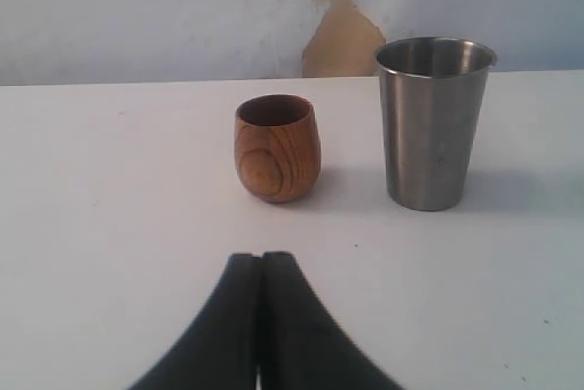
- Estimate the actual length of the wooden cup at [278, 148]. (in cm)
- Around 9.7 centimetres
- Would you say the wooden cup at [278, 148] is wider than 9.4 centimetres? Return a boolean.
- False
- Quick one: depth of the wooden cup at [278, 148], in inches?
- Around 16.9 inches
